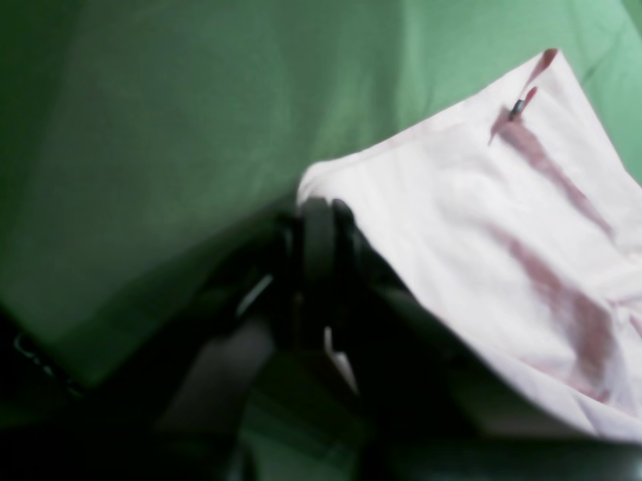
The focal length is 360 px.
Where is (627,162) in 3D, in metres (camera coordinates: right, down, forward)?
(0.314, -0.080, 0.383)

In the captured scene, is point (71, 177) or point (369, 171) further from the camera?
point (369, 171)

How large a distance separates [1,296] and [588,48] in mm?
525

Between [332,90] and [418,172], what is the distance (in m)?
0.08

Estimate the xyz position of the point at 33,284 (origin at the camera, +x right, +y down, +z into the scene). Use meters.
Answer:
(-0.130, 0.020, 0.158)

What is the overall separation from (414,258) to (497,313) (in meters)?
0.08

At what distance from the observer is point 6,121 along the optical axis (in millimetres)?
162

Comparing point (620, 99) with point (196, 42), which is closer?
point (196, 42)

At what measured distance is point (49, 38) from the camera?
17.5cm

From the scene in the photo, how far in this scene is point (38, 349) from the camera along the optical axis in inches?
6.05

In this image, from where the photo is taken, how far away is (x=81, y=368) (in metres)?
0.16

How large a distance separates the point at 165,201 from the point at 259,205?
0.168ft

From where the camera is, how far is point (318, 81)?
239mm

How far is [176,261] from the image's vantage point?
7.30 inches

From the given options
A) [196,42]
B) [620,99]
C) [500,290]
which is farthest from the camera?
[620,99]

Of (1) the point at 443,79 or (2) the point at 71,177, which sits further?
(1) the point at 443,79

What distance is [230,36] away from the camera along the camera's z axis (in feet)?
0.71

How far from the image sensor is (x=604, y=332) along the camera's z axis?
0.932ft

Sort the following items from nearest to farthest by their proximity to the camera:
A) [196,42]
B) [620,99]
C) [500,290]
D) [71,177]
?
[71,177] < [196,42] < [500,290] < [620,99]

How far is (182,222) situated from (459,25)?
0.906ft

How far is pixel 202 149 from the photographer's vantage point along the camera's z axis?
0.658ft

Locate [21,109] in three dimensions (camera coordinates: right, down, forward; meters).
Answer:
(-0.142, -0.063, 0.166)
